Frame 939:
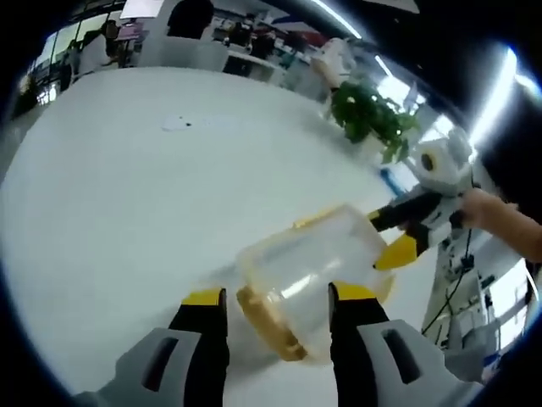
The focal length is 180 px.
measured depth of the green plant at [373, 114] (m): 0.457
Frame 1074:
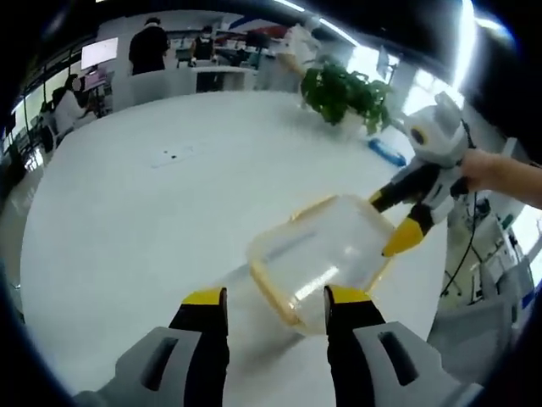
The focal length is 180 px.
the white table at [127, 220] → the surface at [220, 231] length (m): 0.154
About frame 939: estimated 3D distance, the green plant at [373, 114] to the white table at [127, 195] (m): 0.628
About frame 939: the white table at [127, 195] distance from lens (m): 0.160
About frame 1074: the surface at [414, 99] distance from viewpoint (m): 2.485
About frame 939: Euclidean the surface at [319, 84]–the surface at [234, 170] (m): 1.251
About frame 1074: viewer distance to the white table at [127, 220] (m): 0.203
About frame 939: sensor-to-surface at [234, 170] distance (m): 0.269
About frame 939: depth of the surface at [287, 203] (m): 0.274
